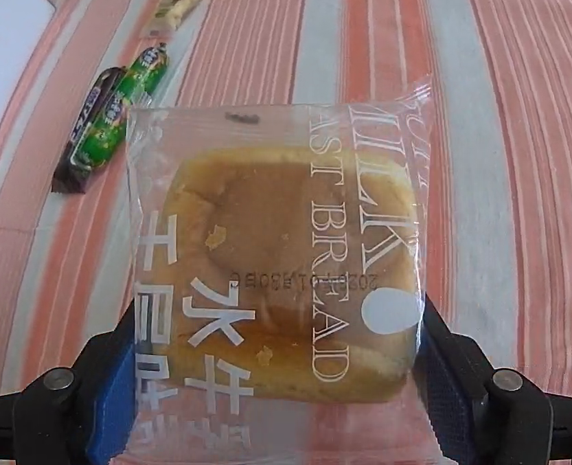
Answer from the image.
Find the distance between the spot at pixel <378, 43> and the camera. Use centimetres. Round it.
21 cm

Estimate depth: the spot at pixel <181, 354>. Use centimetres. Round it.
9 cm

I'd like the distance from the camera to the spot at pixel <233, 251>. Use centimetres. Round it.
10 cm

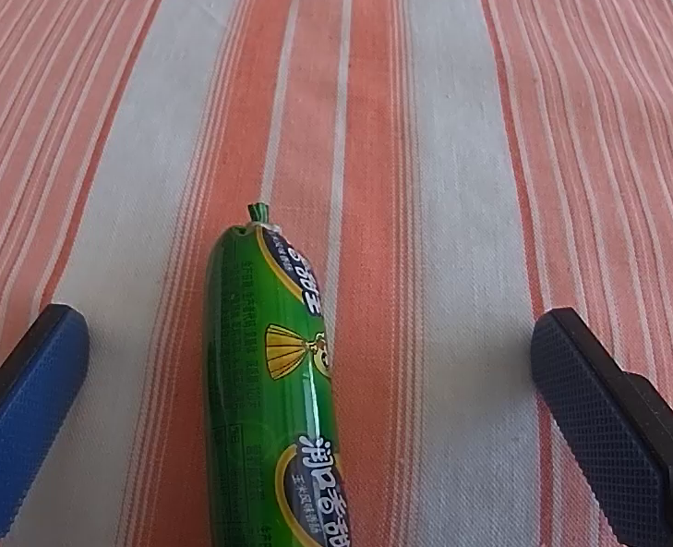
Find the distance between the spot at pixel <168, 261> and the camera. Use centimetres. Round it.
12 cm

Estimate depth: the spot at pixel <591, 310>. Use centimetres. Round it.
12 cm

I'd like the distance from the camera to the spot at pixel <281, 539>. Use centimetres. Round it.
8 cm

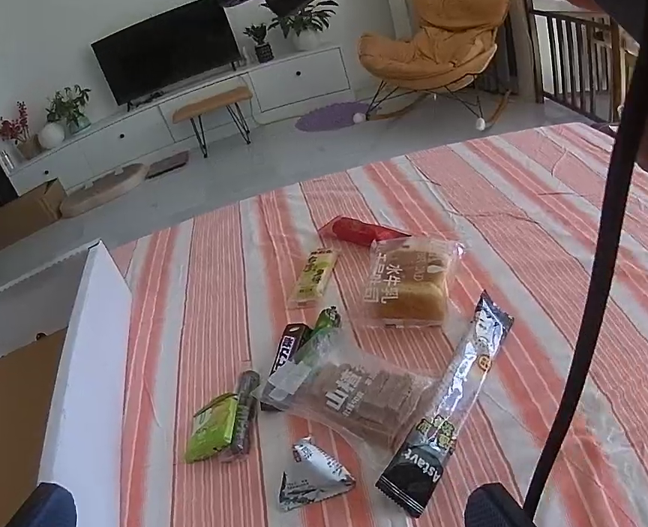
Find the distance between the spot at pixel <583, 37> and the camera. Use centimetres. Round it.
172 cm

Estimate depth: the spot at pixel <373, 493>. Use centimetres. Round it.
30 cm

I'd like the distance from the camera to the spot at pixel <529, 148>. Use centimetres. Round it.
72 cm

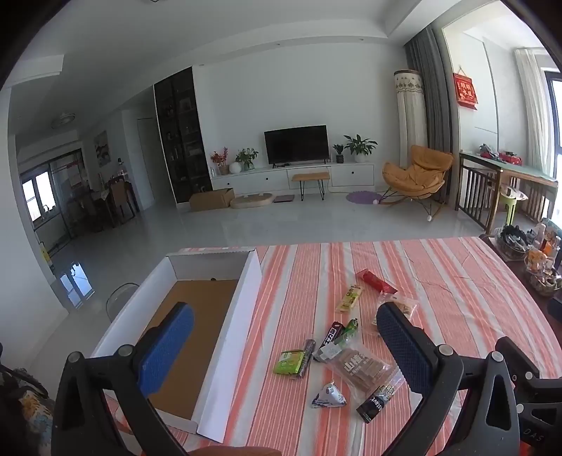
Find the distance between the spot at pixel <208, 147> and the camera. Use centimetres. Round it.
286 cm

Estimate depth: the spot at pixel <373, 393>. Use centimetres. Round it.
27 cm

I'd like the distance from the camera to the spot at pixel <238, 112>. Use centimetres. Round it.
266 cm

